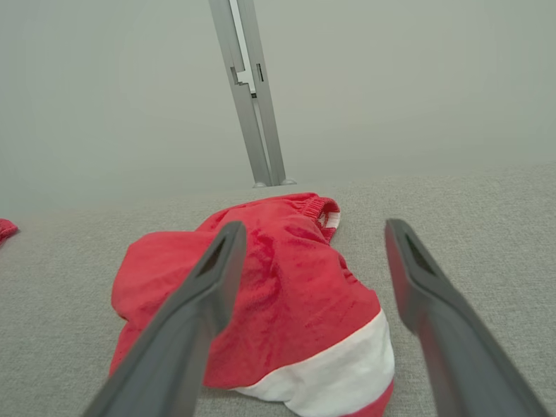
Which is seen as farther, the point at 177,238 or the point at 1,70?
the point at 1,70

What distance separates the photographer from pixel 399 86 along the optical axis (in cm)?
67.6

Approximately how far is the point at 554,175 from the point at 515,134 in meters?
0.348

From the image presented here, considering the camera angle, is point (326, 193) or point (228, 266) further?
point (326, 193)

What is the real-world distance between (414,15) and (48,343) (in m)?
0.711

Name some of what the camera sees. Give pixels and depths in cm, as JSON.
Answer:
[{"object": "garment", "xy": [288, 303], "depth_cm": 20.6}]

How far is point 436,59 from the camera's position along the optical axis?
0.640 meters

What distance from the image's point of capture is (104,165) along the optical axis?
0.878m

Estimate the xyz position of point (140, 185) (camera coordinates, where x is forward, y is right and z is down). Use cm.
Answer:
(89.1, -33.9, -5.6)

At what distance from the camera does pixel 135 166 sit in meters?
0.865

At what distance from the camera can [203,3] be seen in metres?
0.664

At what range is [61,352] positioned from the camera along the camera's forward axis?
293mm

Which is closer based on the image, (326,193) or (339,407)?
(339,407)

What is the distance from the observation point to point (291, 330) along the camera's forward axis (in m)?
0.210

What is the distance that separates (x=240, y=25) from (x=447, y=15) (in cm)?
38.7

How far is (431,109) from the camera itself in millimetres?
686

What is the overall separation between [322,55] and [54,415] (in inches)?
25.92

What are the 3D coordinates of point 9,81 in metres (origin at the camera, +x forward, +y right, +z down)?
(0.806, -0.602, -0.286)
